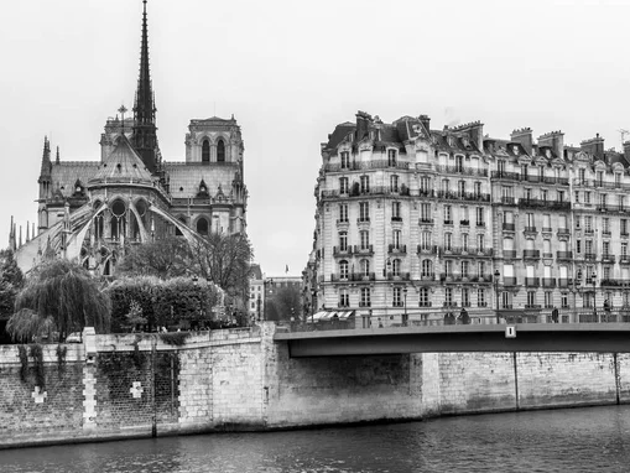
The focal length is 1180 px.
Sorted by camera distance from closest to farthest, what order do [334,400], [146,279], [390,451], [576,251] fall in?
[390,451], [334,400], [146,279], [576,251]

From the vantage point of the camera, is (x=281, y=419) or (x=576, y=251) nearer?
(x=281, y=419)

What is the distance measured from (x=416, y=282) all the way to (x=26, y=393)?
29.4 metres

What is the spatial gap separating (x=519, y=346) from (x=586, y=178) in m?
36.5

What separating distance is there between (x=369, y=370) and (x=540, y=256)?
25.5 metres

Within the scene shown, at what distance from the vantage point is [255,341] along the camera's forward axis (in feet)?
168

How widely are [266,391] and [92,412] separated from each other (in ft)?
24.5

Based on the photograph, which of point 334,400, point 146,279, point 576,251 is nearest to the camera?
point 334,400

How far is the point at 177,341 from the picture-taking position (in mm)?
50186

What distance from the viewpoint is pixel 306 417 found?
51269mm

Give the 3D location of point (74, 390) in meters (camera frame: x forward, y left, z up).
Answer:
(47.68, 9.69, -6.22)

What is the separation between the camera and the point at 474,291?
72.7 meters

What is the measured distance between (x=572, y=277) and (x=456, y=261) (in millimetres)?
9379

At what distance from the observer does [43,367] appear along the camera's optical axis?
4748 centimetres

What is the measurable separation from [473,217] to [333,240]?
363 inches

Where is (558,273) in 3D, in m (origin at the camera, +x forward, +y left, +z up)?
(76.16, -15.81, -2.37)

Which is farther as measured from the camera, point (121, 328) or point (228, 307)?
point (228, 307)

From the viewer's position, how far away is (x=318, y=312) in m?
71.5

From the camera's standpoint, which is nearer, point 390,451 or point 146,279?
point 390,451

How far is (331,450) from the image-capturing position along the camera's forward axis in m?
44.2

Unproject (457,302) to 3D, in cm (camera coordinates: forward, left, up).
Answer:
(7189, -870, -405)

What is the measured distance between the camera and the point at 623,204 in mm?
79210

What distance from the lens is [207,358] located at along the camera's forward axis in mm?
50545
